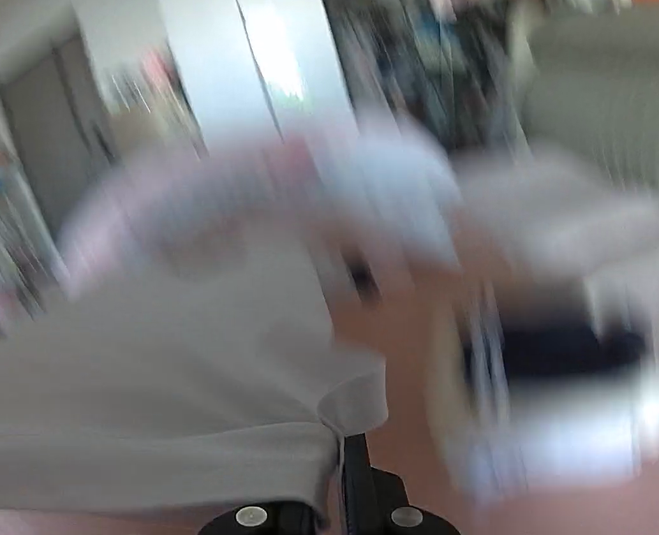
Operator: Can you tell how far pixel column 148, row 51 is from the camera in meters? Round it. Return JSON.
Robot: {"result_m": 1.8}
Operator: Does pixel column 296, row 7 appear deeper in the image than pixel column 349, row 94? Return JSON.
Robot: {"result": false}
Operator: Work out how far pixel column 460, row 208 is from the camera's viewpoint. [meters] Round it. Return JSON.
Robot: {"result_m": 0.9}
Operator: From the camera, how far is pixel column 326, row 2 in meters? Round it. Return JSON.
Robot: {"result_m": 1.6}
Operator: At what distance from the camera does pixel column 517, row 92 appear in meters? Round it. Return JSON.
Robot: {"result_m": 1.3}
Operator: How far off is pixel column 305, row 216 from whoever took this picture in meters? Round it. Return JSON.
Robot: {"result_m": 0.8}
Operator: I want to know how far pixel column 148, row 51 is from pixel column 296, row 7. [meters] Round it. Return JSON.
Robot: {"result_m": 0.9}
